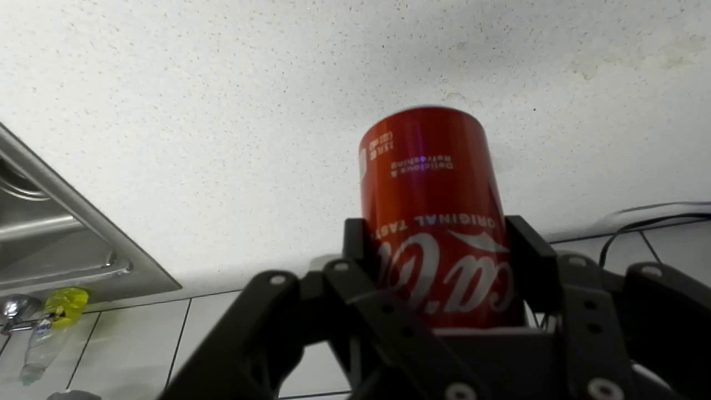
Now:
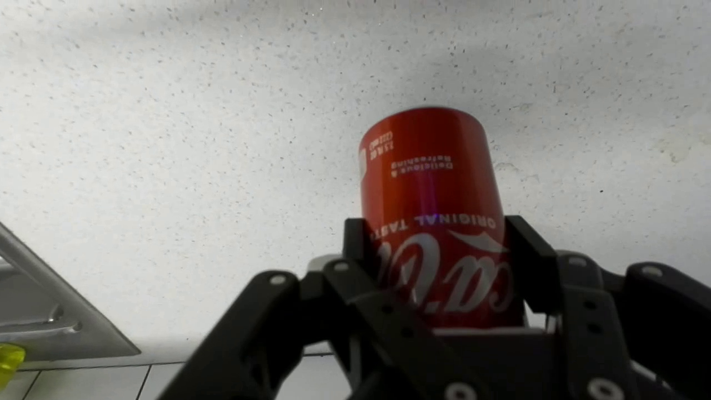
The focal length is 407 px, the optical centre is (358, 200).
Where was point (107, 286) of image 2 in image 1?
[151, 229]
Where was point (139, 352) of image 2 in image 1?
[180, 287]
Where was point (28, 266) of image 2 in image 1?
[87, 217]
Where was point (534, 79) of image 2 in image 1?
[463, 23]
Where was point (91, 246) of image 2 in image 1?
[136, 194]
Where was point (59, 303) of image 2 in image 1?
[113, 247]
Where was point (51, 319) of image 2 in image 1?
[107, 263]
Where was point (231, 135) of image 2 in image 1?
[238, 89]
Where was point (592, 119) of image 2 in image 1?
[514, 51]
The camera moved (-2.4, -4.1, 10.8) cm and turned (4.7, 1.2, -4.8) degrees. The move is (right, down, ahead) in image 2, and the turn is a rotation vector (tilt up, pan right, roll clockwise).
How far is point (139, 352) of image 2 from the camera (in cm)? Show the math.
Match in image 1: (180, 287)
Lens distortion: small
With the camera's turn undone = (180, 287) rotated by (-4.7, -1.2, 4.8) degrees = (158, 307)
Disparity in y = 307 - 352 = -45 px
Pixels from centre = 307 - 200 = 107 px
Depth = (focal length · move down - pixels from centre · move ahead) / disparity = (407 · (-4.1) - 107 · 10.8) / (-45) = (-1668.7 - 1155.6) / (-45) = -2824.3 / (-45) = 62.8 cm
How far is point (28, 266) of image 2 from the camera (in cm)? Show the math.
Match in image 1: (87, 217)
Lens distortion: small
With the camera's turn undone = (87, 217) rotated by (-4.7, -1.2, 4.8) degrees = (71, 227)
Disparity in x = 71 - 28 = 43 px
Pixels from centre = 71 - 358 = -287 px
Depth = (focal length · move right - pixels from centre · move ahead) / disparity = (407 · (-2.4) - (-287) · 10.8) / 43 = (-976.8 - (-3099.6)) / 43 = 2122.8 / 43 = 49.4 cm
